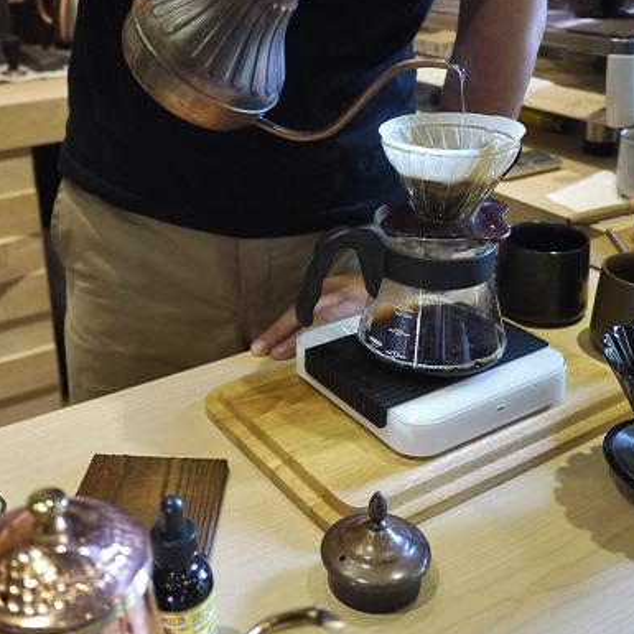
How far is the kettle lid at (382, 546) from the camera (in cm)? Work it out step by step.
Edge pixels: (336, 521), (415, 601)
Real size: about 6.3 cm
Size in pixels = sqrt((415 - 336)^2 + (601 - 521)^2) = 112 px
Focal length: about 850 px
Distance = focal length * real size / size in pixels = 850 * 6.3 / 112 = 47.8 cm
